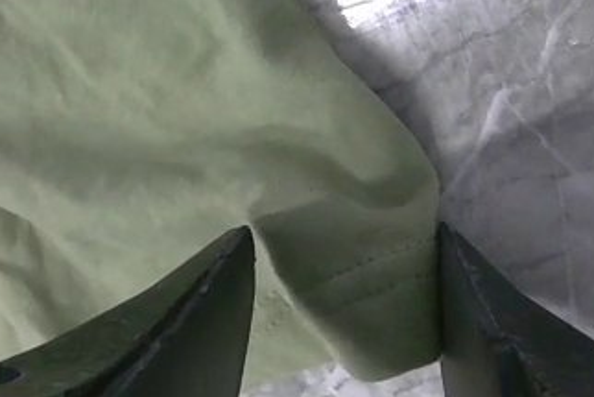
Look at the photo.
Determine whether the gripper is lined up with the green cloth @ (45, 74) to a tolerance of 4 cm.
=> no
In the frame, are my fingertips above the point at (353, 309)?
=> yes
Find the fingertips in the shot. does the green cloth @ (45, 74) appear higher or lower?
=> higher
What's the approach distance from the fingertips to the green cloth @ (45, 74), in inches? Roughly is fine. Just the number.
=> 2
